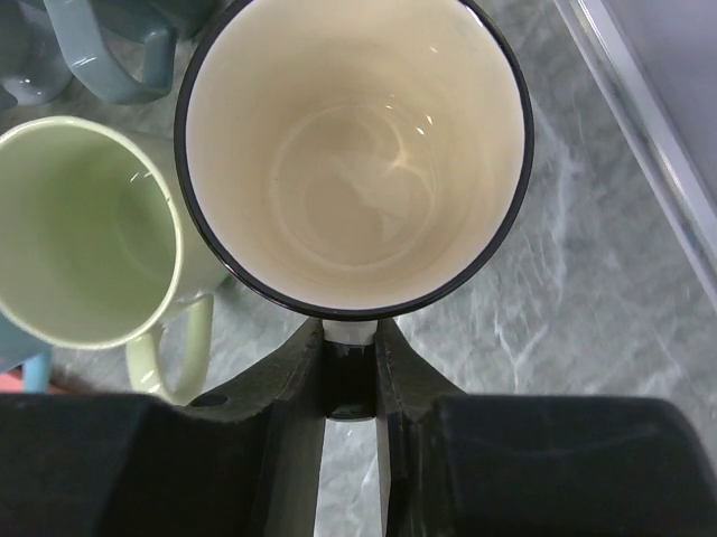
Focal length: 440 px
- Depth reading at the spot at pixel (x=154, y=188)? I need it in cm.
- roughly 24.8 cm
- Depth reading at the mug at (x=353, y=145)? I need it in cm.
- roughly 14.9 cm
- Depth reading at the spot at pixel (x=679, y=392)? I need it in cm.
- roughly 24.7 cm
